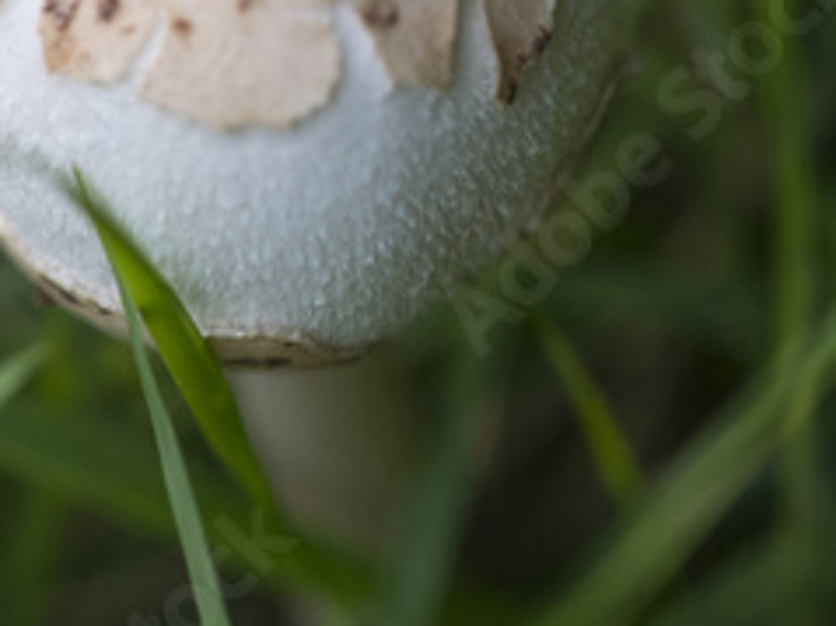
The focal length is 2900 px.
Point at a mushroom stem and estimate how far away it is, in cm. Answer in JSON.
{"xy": [334, 445], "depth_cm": 21.3}
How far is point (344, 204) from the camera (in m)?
0.159
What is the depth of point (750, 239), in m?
0.236
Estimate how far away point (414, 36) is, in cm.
15.8
